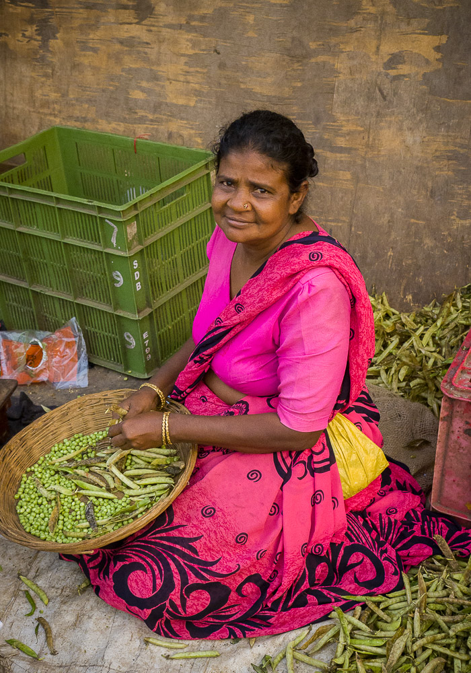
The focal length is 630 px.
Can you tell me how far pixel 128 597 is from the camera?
227 centimetres

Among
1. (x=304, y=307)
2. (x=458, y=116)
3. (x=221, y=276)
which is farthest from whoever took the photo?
(x=458, y=116)

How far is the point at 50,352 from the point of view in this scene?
153 inches

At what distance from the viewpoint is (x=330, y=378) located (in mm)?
2078

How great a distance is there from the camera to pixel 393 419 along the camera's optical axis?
320 centimetres

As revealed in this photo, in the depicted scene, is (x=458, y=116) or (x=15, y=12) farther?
(x=15, y=12)

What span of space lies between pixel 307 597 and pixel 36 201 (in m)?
2.53

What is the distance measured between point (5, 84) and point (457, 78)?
10.5ft

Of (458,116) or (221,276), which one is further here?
(458,116)

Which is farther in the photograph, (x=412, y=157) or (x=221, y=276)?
(x=412, y=157)

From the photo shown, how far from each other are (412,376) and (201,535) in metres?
1.77

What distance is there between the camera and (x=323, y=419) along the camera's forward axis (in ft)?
7.05

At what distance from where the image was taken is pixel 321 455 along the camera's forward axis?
2.30 metres

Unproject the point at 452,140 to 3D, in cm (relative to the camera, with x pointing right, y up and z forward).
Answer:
(120, 108, 345)

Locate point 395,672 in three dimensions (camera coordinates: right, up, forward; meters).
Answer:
(0.55, -1.15, 2.15)

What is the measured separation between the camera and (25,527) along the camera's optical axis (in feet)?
7.67

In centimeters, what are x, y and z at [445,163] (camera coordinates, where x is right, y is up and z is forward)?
(118, 98, 353)

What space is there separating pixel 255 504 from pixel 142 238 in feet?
5.67

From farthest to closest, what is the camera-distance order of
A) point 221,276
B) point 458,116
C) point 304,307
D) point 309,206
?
point 309,206 > point 458,116 > point 221,276 > point 304,307

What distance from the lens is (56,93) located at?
4.46 meters

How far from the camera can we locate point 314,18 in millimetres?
3484

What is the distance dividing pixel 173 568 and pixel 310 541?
51 centimetres

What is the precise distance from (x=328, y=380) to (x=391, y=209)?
203cm
